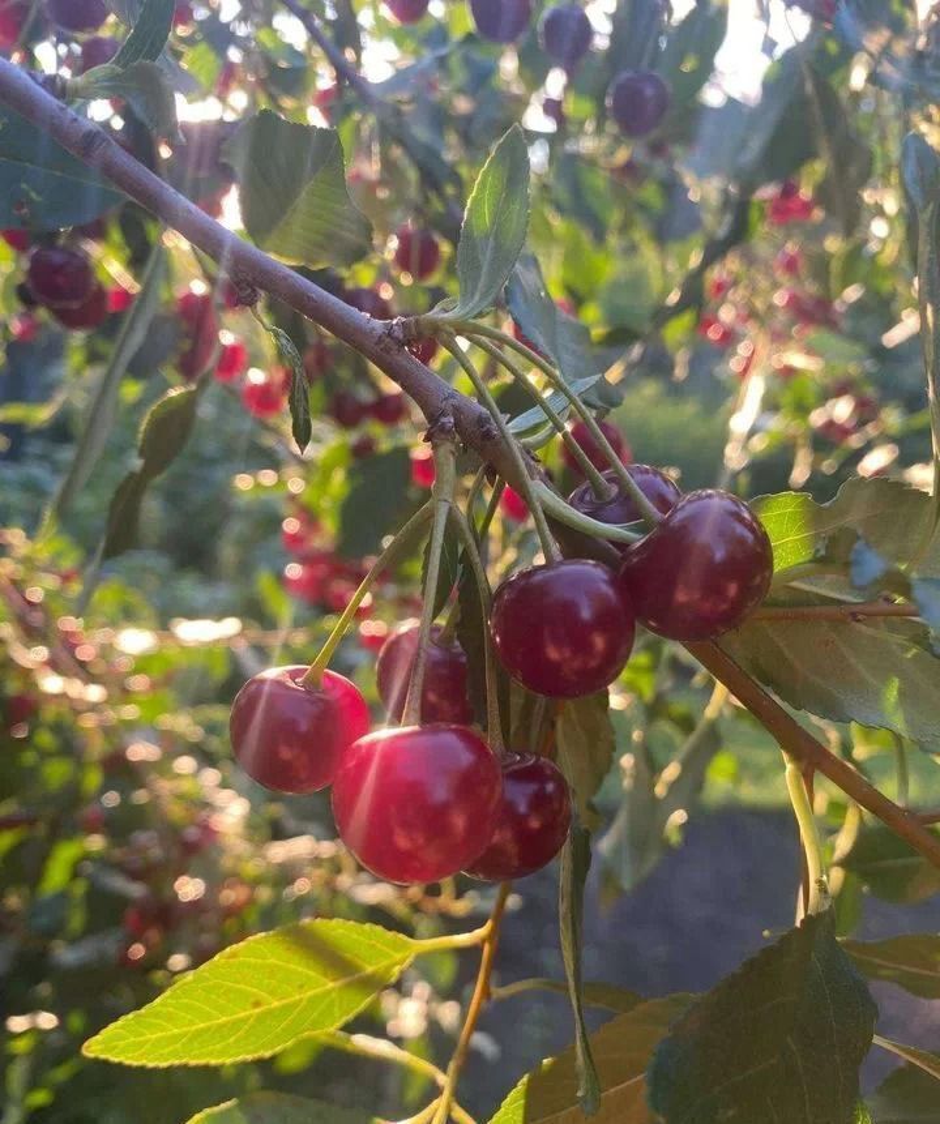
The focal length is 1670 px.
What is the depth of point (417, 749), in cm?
19.2
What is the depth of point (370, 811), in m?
0.193
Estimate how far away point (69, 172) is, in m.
0.265
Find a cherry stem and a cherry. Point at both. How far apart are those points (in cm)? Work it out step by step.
Cherry stem: pixel (432, 567), depth ≈ 19.2 cm
Cherry: pixel (417, 800), depth ≈ 18.9 cm
Offset across the image ≈ 2.6 cm
Depth offset = 19.2 − 18.9 = 0.3 cm
Total distance = √(offset across the image² + depth offset²) = √(2.6² + 0.3²) = 2.6 cm
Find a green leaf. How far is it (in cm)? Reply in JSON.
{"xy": [261, 996], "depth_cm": 22.1}
